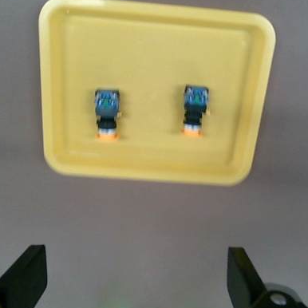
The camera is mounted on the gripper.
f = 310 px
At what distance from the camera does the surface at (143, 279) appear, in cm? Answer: The depth is 62.1cm.
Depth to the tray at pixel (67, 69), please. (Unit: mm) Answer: About 472mm.
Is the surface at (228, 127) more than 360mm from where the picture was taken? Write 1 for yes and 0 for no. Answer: 1
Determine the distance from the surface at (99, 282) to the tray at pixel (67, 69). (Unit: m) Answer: 0.415m or so.
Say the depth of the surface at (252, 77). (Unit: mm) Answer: About 466mm from the camera.
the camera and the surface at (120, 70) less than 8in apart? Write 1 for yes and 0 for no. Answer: 0
